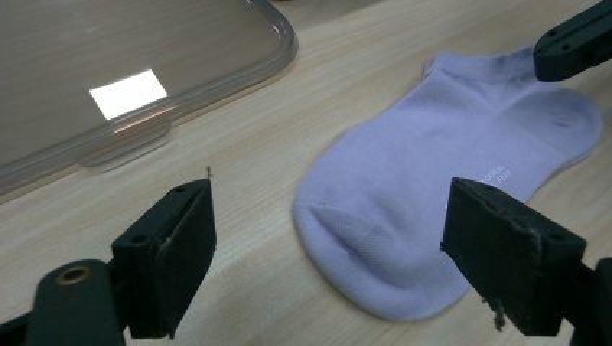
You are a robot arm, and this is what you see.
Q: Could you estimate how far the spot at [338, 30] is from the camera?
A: That's 21.1 centimetres.
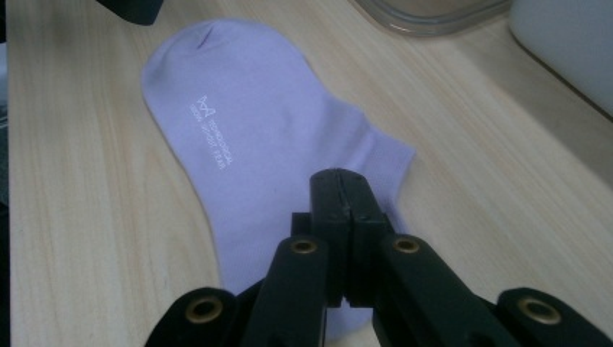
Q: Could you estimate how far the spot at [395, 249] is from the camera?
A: That's 5.8 centimetres.
